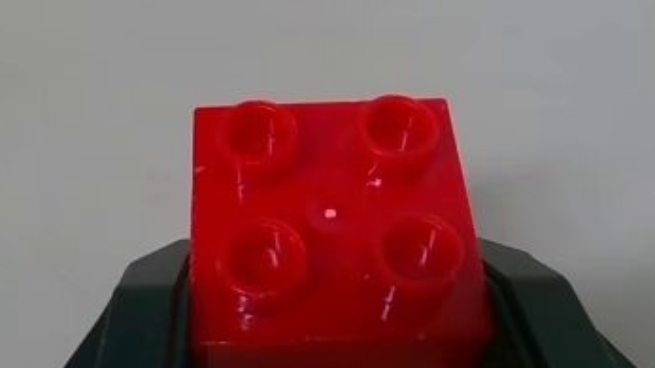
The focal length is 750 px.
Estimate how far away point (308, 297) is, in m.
0.073
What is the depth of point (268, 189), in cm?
8.1
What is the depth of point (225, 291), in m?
0.074
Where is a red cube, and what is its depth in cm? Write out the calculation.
Position in the image: (338, 297)
Edge pixels: (191, 275), (480, 264)
Span in pixels = sqrt((480 - 191)**2 + (275 - 264)**2) = 289 px
True span ~ 3.0 cm
Distance from the camera = focal length * true span / span in pixels = 750 * 3.0 / 289 = 7.8 cm
